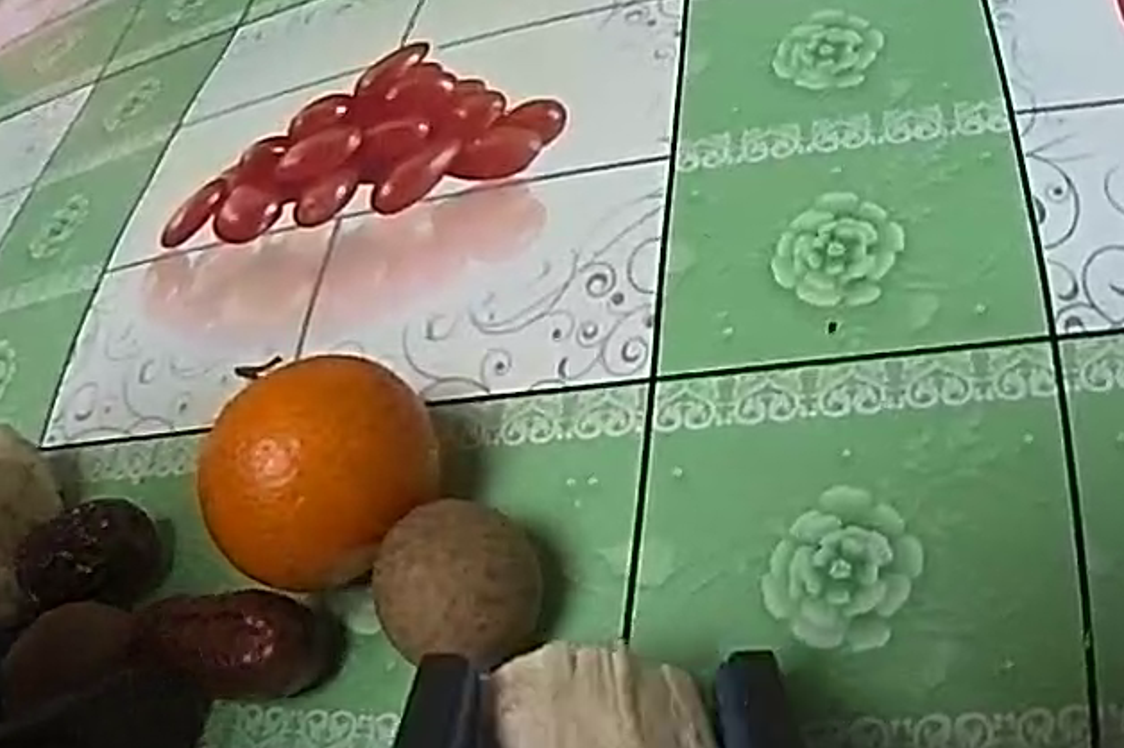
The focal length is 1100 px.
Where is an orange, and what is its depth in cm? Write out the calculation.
Pixel: (317, 457)
Edges: (227, 558), (399, 378)
Apparent size = sqrt((399 - 227)^2 + (558 - 378)^2) = 249 px
True size ≈ 3.4 cm
Depth = focal length * true size / apparent size = 1100 * 3.4 / 249 = 15.0 cm
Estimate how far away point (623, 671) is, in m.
0.112
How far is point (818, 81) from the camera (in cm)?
18.5
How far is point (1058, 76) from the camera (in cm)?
16.6
